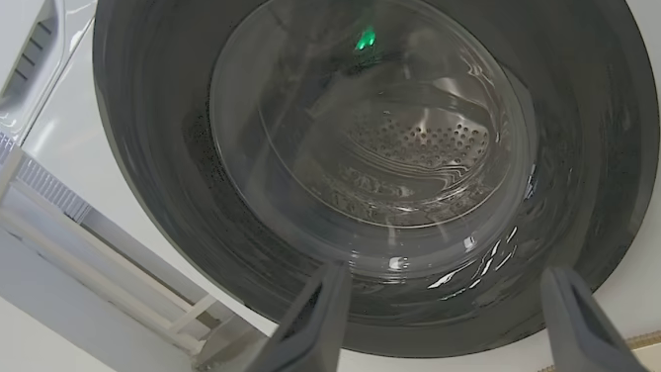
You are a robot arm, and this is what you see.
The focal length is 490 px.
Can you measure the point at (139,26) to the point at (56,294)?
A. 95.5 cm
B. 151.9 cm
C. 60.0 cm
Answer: B
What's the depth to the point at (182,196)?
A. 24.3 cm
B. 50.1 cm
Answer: B
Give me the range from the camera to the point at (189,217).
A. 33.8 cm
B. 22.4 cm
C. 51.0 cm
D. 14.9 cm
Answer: C
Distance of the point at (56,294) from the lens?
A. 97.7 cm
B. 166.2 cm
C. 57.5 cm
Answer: B
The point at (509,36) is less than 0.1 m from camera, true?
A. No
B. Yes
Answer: A
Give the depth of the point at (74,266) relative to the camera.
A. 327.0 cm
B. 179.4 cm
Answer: B
